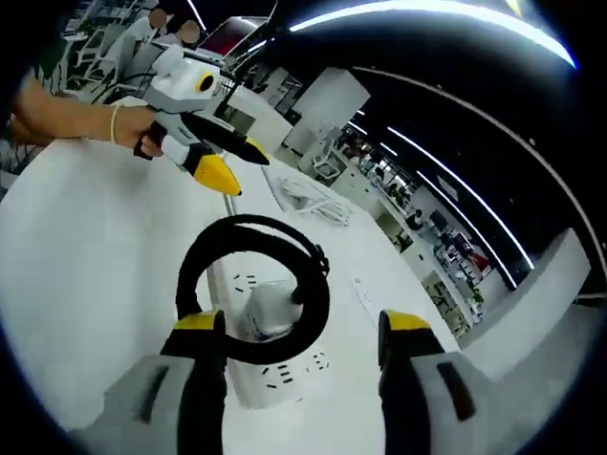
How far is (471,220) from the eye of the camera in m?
3.802

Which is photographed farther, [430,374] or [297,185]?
[297,185]

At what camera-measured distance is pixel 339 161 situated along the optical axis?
3.236 meters

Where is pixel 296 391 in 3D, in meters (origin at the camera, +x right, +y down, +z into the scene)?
(-0.007, 0.159, 0.148)

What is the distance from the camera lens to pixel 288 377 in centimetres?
15.6

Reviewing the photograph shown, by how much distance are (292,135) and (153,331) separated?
4.372 metres

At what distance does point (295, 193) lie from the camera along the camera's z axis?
46.6 centimetres

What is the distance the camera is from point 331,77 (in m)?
3.503

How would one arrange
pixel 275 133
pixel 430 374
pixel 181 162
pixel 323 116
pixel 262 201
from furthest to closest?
pixel 323 116, pixel 275 133, pixel 262 201, pixel 181 162, pixel 430 374

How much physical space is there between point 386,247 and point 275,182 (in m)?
0.566

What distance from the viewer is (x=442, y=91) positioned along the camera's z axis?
196.8 cm

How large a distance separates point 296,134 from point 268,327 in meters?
4.385

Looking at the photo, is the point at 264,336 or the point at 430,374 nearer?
the point at 430,374

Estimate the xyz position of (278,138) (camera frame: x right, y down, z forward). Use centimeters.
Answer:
(-26.3, -94.5, 198.4)

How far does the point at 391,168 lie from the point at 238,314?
17.593 feet

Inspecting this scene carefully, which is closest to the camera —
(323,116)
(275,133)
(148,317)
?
(148,317)

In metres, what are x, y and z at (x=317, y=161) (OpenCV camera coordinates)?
(0.232, -1.079, 3.163)

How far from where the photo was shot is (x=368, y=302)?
0.365 m

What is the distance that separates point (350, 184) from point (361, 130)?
9.859 feet

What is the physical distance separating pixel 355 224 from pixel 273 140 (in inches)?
64.43

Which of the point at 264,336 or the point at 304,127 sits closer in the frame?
the point at 264,336

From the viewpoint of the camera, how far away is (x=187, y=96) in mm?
154

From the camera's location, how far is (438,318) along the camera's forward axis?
603 mm
